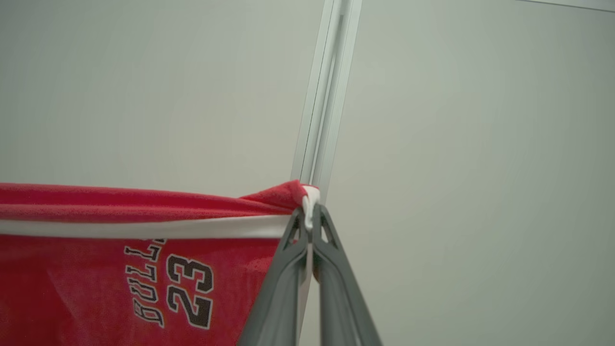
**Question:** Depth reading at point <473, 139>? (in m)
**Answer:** 0.401

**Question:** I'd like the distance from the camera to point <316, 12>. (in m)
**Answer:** 0.459

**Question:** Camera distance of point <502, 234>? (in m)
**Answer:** 0.381

